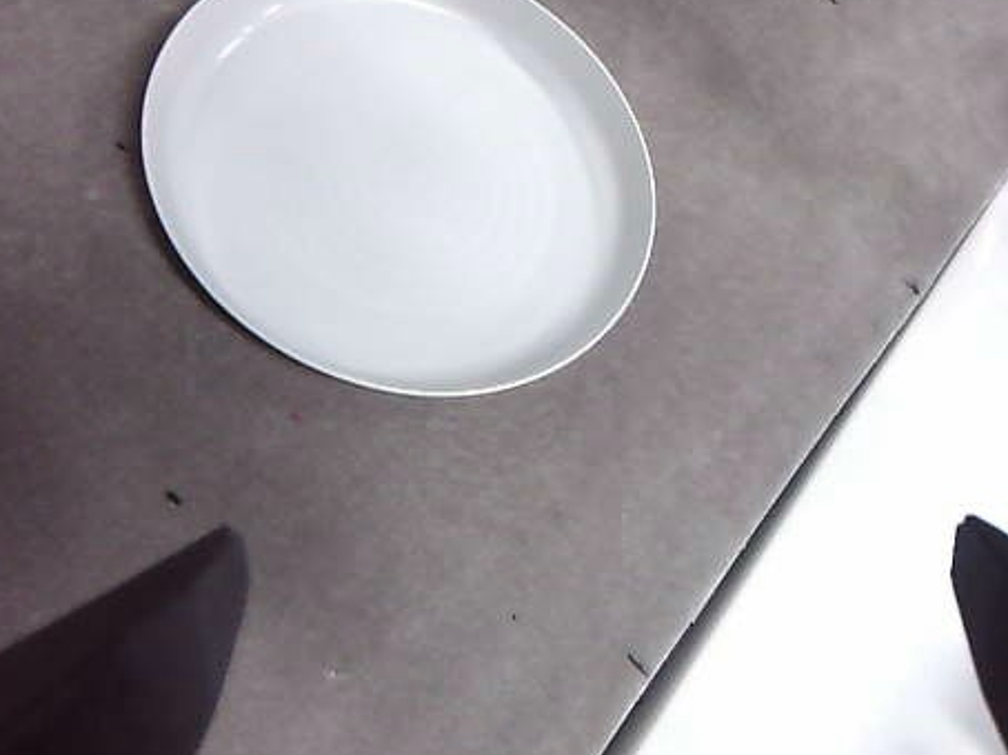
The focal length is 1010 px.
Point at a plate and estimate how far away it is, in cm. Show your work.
Position in the image: (398, 163)
Edge pixels: (160, 51), (636, 290)
Span in the image = sqrt((636 - 160)^2 + (290 - 51)^2) = 533 px
Physical span ≈ 19.0 cm
Depth = focal length * physical span / span in the image = 1010 * 19.0 / 533 = 36.0 cm
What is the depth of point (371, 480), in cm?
33.5
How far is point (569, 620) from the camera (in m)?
0.343
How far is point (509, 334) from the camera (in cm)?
37.3
